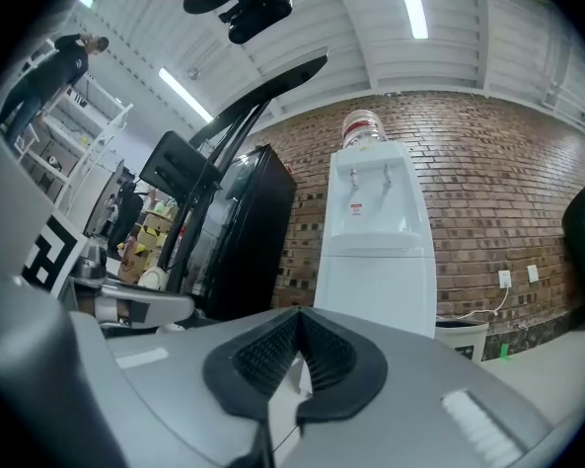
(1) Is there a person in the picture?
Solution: Yes, at the upper left.
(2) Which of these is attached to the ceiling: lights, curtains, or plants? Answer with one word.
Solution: Lights
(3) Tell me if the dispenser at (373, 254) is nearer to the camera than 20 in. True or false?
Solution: true
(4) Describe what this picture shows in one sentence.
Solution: A wide-angle view over a gripper shows a white water dispenser against a brick wall, with a tall black cabinet beside it and a person in dark clothes near white shelving on the left.
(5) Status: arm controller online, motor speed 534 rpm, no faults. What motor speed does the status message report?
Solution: The reported motor speed is 534 rpm.
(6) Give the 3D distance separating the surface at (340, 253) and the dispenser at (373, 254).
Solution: Roughly 3.3 in in a straight line.
